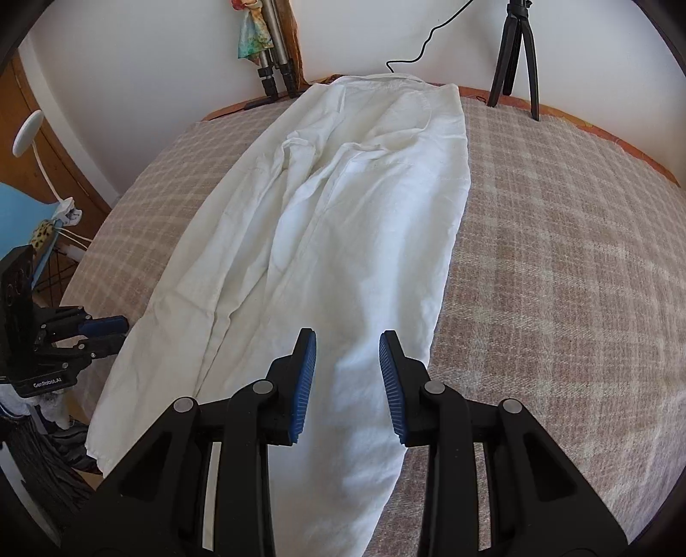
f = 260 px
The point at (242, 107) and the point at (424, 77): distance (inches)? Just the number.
14.6

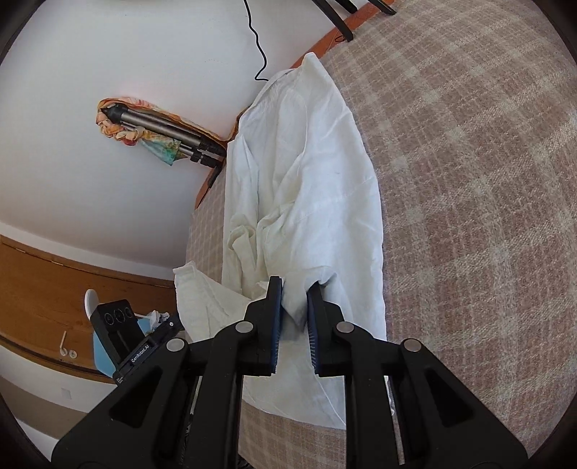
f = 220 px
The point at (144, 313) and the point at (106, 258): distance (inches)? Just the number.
19.5

